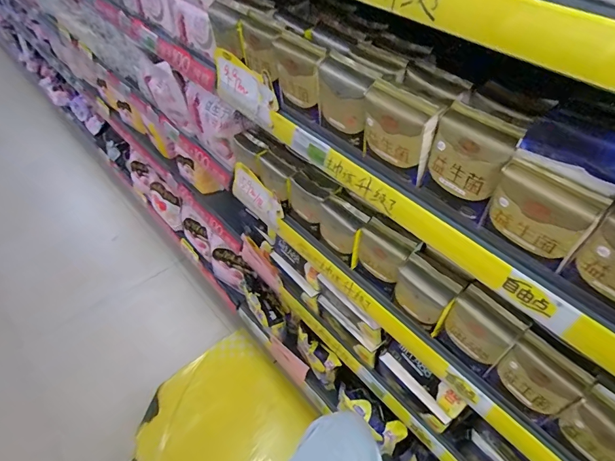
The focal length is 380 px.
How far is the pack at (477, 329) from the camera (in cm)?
57.0
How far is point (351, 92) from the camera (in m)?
0.488
